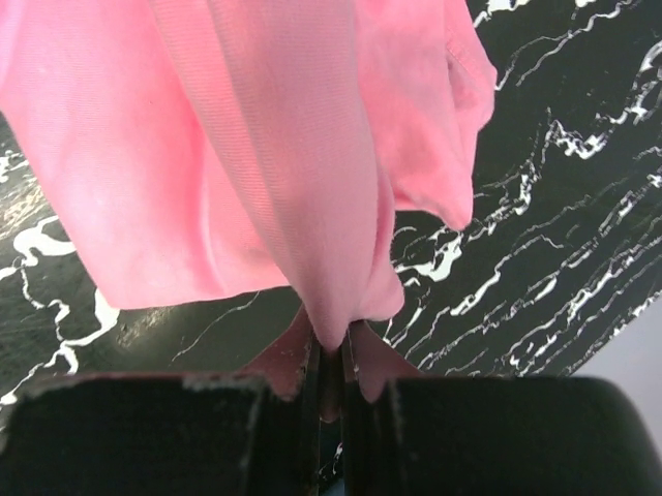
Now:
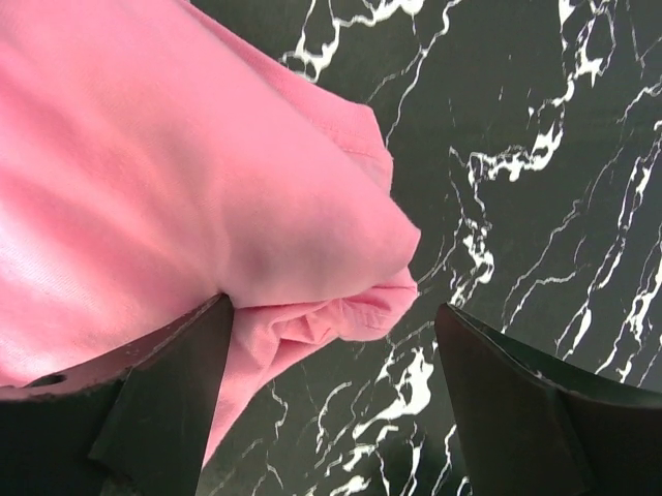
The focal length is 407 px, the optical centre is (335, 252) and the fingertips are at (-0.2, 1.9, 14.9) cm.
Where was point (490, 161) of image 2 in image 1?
[562, 133]
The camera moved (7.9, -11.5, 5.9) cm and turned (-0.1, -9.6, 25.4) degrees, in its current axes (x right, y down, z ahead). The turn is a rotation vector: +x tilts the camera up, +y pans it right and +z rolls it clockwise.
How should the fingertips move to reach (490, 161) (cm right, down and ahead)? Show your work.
Same point in image 1: (562, 133)
Lens distortion: small
Without the rotation = (562, 133) rotated by (0.1, 9.6, -25.4) degrees = (574, 9)
Parallax in y = 9 - 161 = -152 px
Pixels from centre = 9 - 252 = -243 px
Depth = (focal length * move down - pixels from centre * move ahead) / parallax = (407 * (-11.5) - (-243) * 5.9) / (-152) = (-4680.5 - (-1433.7)) / (-152) = -3246.8 / (-152) = 21.4 cm
Right of the camera ≈ 8.3 cm
Down from the camera ≈ -4.8 cm
Offset = (right, down, depth) - fingertips = (8.3, -4.8, 21.4) - (-0.2, 1.9, 14.9) = (8.5, -6.7, 6.5) cm
Between the fingers? no
